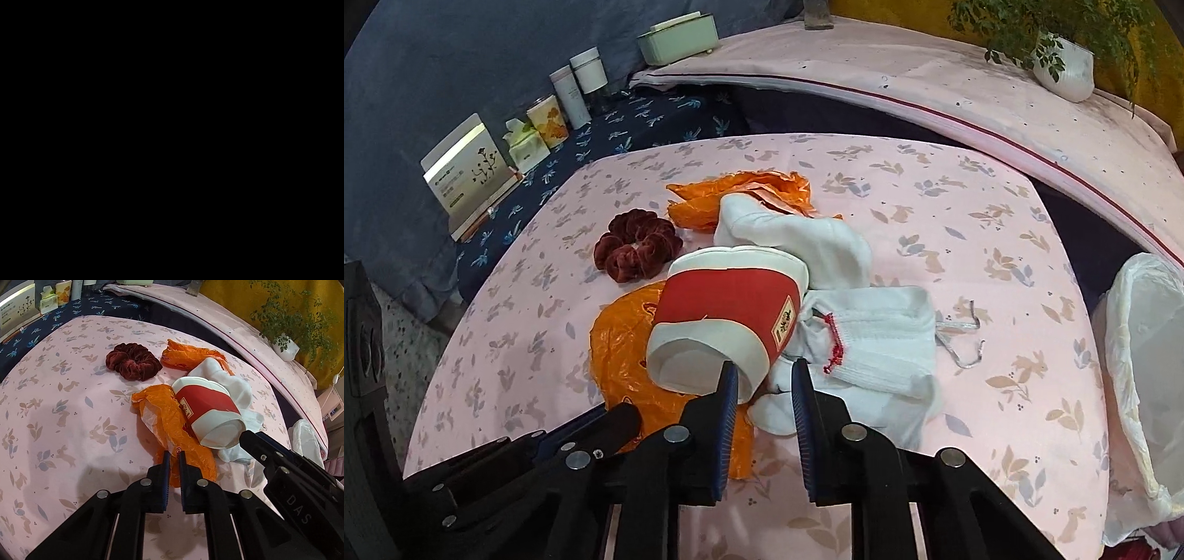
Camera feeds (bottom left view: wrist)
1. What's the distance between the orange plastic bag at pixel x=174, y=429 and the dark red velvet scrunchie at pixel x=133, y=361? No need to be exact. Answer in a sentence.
Taking depth into account, the orange plastic bag at pixel x=174, y=429 and the dark red velvet scrunchie at pixel x=133, y=361 are 12 cm apart.
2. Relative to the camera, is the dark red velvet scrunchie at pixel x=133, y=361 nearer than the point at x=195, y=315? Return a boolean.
True
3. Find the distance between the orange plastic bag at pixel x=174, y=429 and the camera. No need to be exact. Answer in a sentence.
The camera is separated from the orange plastic bag at pixel x=174, y=429 by 13 cm.
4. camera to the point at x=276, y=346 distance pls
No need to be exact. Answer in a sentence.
From where the picture was taken, the point at x=276, y=346 is about 56 cm away.
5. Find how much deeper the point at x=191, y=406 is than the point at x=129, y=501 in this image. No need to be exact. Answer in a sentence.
The additional distance from the camera to the point at x=191, y=406, beyond the point at x=129, y=501, is 8 cm.
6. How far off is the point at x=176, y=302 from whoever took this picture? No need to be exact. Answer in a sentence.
Seen from the camera, the point at x=176, y=302 lies at a depth of 41 cm.
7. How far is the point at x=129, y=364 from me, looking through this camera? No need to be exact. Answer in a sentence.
From the viewpoint of this photo, the point at x=129, y=364 is 18 cm away.
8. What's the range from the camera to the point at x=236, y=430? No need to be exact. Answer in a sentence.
The point at x=236, y=430 appears at a camera distance of 13 cm.
